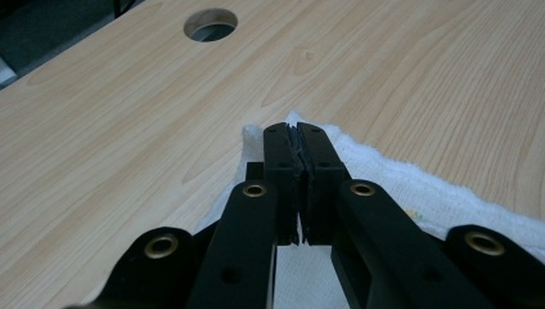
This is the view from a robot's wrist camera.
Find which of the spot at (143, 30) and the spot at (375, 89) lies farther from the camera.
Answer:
spot at (143, 30)
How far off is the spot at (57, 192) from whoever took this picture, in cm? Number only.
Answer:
17.5
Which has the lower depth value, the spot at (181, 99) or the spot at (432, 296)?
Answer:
spot at (432, 296)
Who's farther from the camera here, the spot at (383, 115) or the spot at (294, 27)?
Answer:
spot at (294, 27)
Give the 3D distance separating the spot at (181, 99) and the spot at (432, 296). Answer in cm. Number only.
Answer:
20.0
